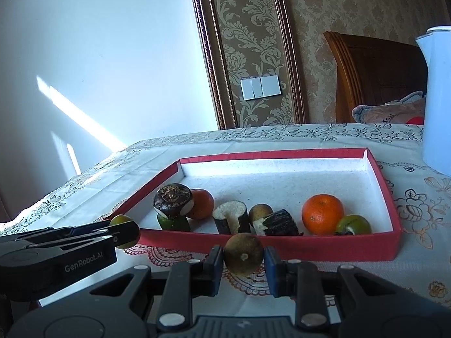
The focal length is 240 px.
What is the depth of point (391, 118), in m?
0.859
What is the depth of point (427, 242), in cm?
18.0
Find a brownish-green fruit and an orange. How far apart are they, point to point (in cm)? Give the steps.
Brownish-green fruit: at (243, 253), depth ≈ 13.3 cm
Orange: at (323, 210), depth ≈ 21.5 cm
Gap in the image plane ≈ 7.6 cm
Depth gap = 21.5 − 13.3 = 8.2 cm
Distance = √(gap in the image plane² + depth gap²) = √(7.6² + 8.2²) = 11.2 cm
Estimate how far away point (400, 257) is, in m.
0.177
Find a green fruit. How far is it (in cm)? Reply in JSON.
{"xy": [351, 224], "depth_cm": 18.8}
